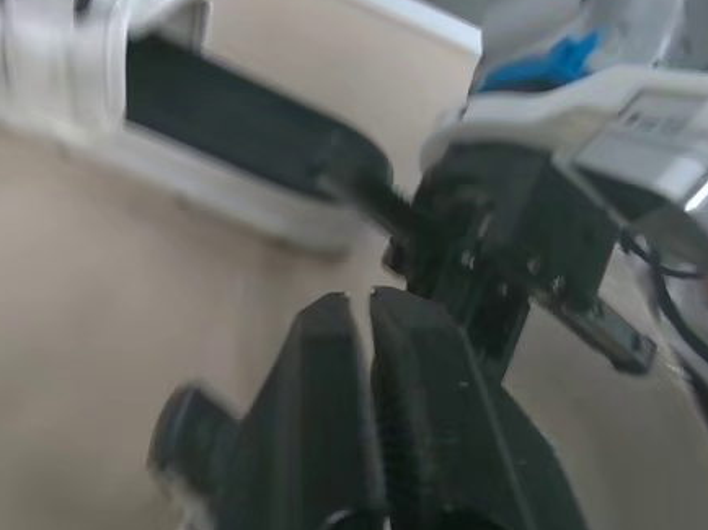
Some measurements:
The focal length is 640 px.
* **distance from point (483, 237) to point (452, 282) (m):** 0.016
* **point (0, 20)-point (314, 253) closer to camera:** point (0, 20)
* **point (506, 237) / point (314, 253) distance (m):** 0.114
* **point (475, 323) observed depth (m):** 0.183
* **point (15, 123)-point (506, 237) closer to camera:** point (506, 237)
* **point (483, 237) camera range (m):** 0.176
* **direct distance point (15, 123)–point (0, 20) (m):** 0.035
